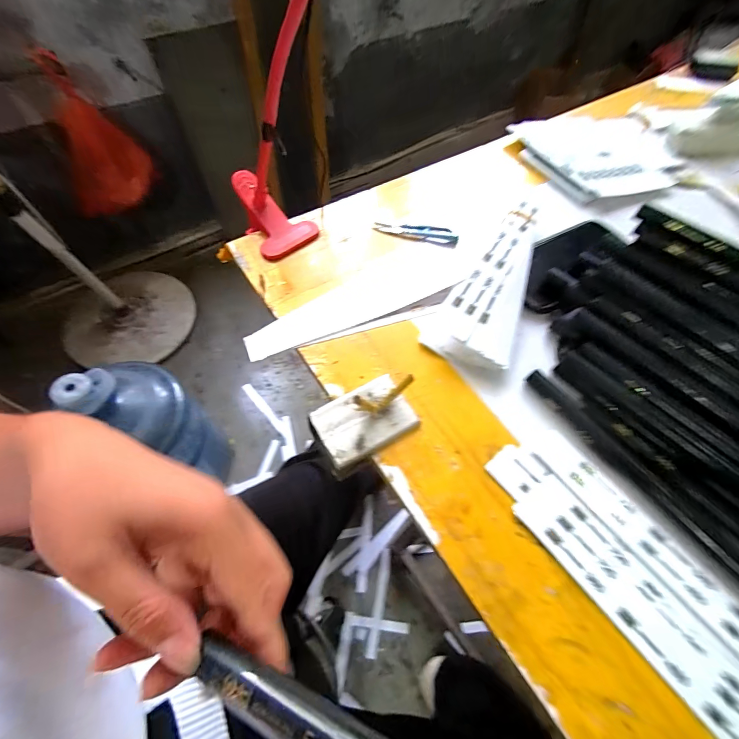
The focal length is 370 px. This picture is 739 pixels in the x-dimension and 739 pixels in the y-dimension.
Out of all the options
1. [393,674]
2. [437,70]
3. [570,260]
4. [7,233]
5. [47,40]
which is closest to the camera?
[570,260]

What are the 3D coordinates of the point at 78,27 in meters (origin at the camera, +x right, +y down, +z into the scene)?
(-0.696, -0.819, 0.884)

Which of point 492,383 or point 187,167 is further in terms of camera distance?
point 187,167

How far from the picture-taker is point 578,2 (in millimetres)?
1613

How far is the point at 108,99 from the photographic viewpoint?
1.00m

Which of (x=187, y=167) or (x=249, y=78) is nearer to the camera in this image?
(x=249, y=78)

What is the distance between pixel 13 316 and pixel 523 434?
4.877ft

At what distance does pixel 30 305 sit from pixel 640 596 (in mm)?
1617

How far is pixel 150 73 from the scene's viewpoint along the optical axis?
39.93 inches

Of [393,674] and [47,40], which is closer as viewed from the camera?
[393,674]

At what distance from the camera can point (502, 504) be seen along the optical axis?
0.29 metres

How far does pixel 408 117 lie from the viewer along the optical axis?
5.591 feet

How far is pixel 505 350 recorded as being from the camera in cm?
34.4

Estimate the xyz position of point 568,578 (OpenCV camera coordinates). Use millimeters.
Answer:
(144, 152, 269)

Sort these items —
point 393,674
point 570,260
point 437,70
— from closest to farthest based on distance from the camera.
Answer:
1. point 570,260
2. point 393,674
3. point 437,70

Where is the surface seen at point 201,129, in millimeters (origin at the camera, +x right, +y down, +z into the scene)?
(-535, -765, 1176)

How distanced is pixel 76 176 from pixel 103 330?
0.44m

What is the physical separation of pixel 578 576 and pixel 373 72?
1.77 m

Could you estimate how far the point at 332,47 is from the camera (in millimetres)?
1227

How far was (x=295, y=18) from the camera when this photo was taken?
0.778ft

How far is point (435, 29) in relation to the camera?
135.3 centimetres

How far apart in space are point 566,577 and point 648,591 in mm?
57

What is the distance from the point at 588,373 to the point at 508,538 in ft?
0.53
